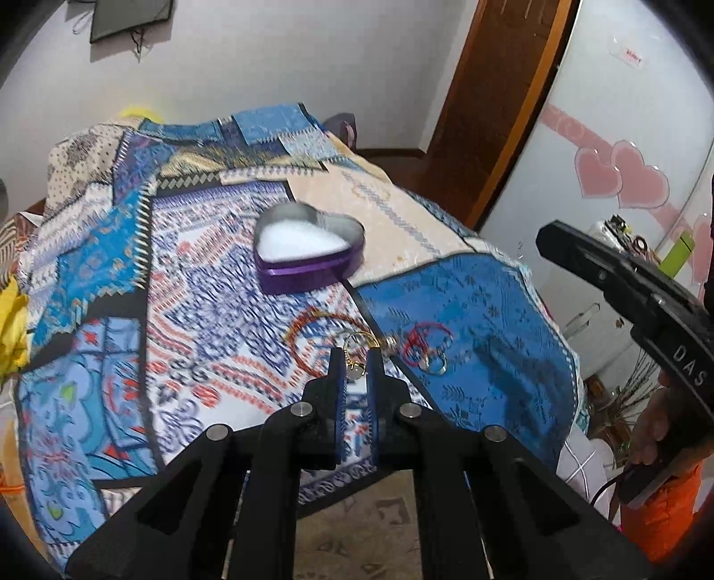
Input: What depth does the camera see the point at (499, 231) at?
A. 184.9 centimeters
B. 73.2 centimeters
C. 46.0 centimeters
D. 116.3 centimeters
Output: D.
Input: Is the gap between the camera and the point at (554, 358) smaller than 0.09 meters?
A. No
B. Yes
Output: A.
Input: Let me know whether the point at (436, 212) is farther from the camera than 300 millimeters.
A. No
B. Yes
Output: B.
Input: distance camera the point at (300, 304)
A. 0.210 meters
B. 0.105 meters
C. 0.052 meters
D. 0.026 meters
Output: A.
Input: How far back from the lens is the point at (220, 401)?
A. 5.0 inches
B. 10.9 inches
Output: A.
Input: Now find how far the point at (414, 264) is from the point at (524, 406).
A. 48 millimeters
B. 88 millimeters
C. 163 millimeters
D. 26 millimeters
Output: C.
